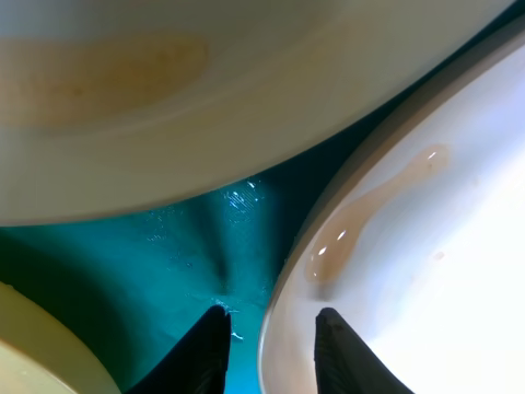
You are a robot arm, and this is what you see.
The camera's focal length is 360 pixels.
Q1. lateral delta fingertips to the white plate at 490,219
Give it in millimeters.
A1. Approximately 58 mm to the right.

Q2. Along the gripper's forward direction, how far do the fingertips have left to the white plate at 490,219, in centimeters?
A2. I'd say 1.0 cm.

